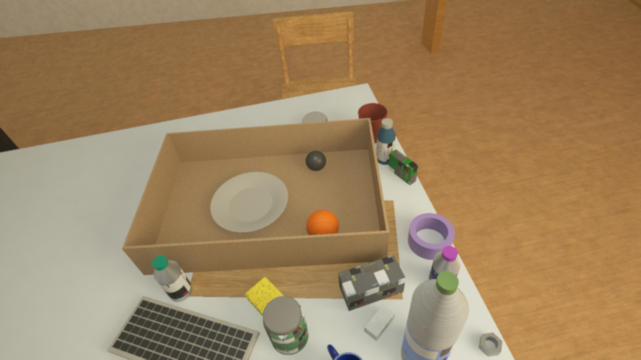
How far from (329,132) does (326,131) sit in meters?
0.010

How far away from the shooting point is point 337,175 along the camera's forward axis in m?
1.133

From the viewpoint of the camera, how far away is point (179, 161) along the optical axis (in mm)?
1212

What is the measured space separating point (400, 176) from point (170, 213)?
0.656 meters

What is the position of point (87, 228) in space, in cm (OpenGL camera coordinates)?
(-64.6, -13.6, -107.5)

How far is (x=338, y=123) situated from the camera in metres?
1.122

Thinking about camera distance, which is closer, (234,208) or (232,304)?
(232,304)

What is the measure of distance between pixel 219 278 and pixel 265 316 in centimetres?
23.9

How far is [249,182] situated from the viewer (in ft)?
3.701

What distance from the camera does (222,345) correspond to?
2.660 ft

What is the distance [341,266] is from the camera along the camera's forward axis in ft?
3.058

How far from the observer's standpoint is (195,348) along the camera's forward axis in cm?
81.0

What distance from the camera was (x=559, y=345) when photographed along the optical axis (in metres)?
1.634

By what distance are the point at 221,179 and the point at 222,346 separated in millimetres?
503

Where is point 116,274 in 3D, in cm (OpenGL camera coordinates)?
(-50.9, -23.7, -96.7)

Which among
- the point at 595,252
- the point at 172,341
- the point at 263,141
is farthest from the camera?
the point at 595,252

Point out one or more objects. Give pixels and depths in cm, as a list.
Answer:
- box [371, 282]: 82.5 cm
- plate [249, 201]: 108.6 cm
- bottle [385, 141]: 108.3 cm
- jar [285, 325]: 72.8 cm

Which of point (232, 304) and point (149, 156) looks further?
point (149, 156)
